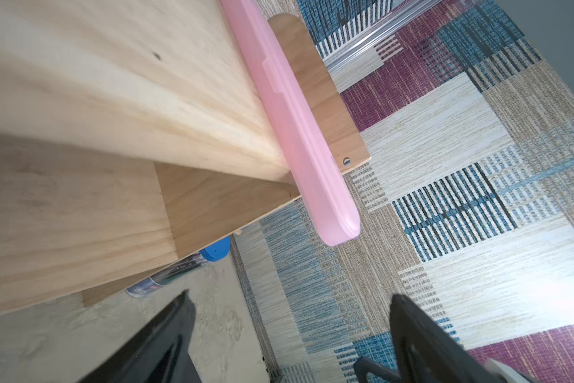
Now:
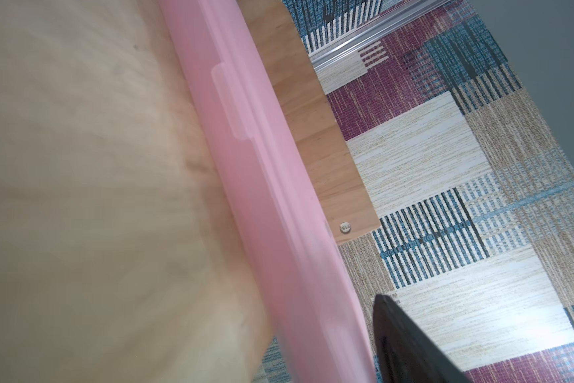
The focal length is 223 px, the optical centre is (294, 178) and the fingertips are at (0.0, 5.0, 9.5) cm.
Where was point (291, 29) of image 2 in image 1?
[303, 33]
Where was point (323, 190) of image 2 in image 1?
[328, 138]
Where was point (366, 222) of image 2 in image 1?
[361, 157]
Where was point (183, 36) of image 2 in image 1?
[243, 42]
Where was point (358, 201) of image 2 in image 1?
[353, 142]
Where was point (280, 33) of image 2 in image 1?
[296, 37]
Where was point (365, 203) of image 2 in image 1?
[358, 144]
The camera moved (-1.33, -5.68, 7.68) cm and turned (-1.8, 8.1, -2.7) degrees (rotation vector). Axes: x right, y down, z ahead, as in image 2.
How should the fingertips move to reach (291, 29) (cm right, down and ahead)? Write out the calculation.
Same point in image 1: (303, 33)
Lens distortion: small, but non-square pixels can throw off triangulation
Depth by eye ≈ 17.6 cm
Right of the camera ≈ -0.2 cm
Down from the camera ≈ -11.1 cm
From the fingertips = (right, down, depth) − fingertips = (-0.2, -11.1, 17.6) − (0.0, 5.0, 9.5) = (-0.2, -16.1, 8.1) cm
Between the fingers? no
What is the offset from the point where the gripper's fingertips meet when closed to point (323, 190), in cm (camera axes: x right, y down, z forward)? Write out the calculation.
Same point in image 1: (328, 138)
Lens distortion: small, but non-square pixels can throw off triangulation
Depth by eye ≈ 16.4 cm
Right of the camera = (x − centre x) × depth ÷ focal length = (323 − 294) × 16.4 ÷ 223 = 2.1 cm
Down from the camera = (y − centre y) × depth ÷ focal length = (190 − 178) × 16.4 ÷ 223 = 0.9 cm
From the fingertips = (right, down, depth) − fingertips = (2.1, 0.9, 16.4) − (0.0, 5.0, 9.5) = (2.1, -4.1, 6.9) cm
Between the fingers? no
